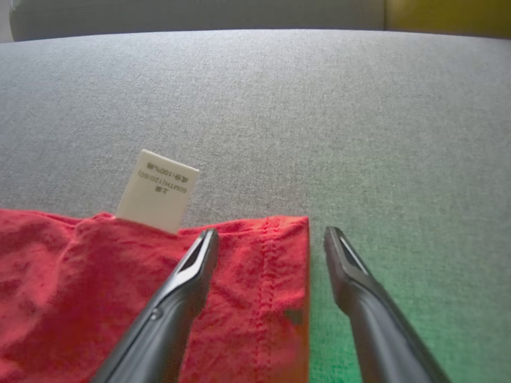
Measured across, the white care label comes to 29 mm.
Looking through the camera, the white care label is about 121 mm away.
